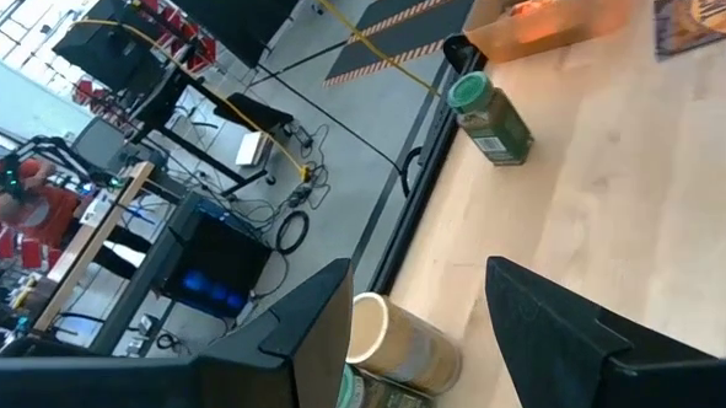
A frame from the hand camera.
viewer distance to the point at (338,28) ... 4.0 m
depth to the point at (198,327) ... 2.6 m
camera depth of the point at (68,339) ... 2.6 m
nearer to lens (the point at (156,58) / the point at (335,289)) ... the point at (335,289)
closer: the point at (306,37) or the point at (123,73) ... the point at (123,73)
